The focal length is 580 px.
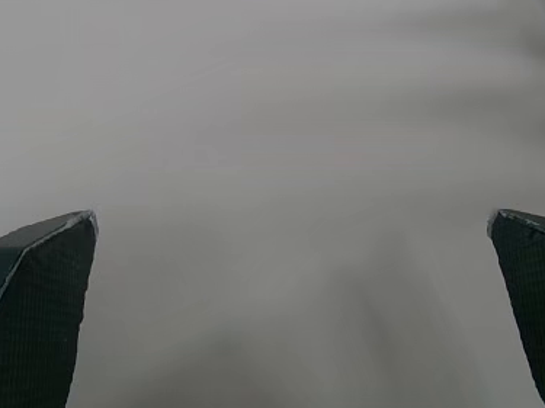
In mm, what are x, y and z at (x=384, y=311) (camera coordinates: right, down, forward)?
(23, 22, 123)

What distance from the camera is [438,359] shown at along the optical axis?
11.4 centimetres

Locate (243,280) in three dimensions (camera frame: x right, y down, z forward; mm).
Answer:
(-6, 17, 127)

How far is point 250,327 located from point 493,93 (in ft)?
0.321

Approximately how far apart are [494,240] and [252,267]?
0.170ft

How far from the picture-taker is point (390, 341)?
118mm

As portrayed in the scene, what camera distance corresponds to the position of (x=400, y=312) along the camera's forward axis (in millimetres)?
122

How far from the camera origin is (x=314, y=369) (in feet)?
0.380

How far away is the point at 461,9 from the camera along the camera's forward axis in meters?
0.188

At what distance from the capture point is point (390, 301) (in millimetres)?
124

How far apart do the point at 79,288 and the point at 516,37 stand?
15.3cm

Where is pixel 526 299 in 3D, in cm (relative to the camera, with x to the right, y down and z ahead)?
(4.0, 1.5, 9.2)

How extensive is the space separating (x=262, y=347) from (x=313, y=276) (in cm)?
2.0

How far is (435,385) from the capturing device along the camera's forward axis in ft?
0.360

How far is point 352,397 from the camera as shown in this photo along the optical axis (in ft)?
0.367

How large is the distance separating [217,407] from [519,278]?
59mm

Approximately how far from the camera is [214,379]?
113 millimetres

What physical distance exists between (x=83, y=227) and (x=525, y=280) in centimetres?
7.1
